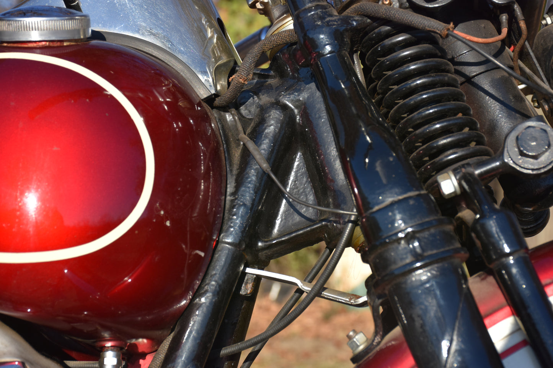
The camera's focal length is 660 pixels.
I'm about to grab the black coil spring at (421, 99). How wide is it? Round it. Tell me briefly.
6 centimeters wide.
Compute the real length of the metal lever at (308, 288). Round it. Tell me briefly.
Estimated 10 centimeters.
